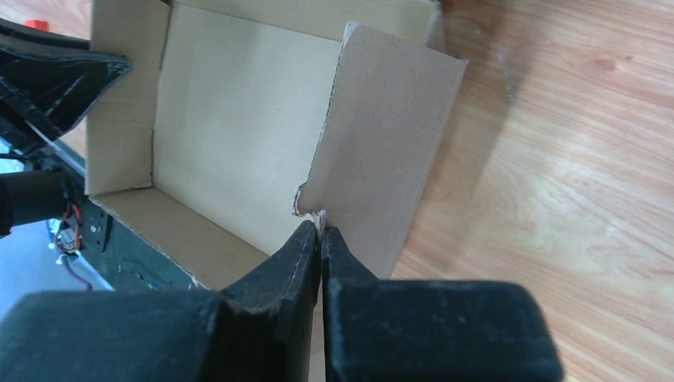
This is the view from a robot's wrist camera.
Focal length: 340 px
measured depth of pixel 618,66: 0.163 metres.
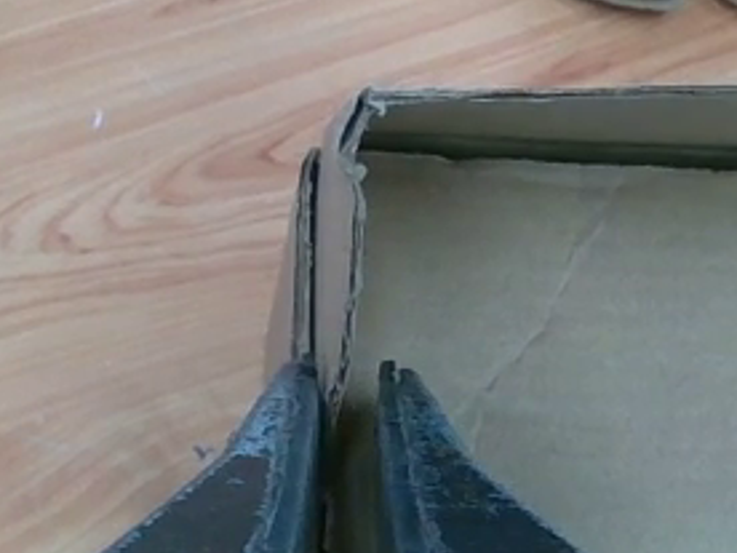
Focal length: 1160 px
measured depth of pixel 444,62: 0.405 metres.
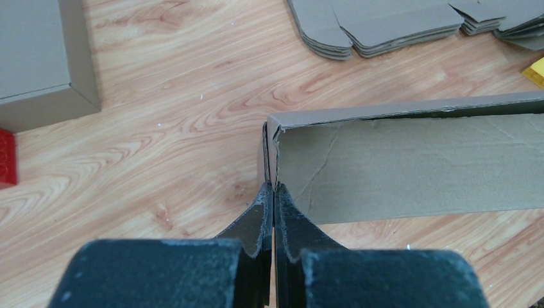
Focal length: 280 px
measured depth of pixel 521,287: 0.322 metres.
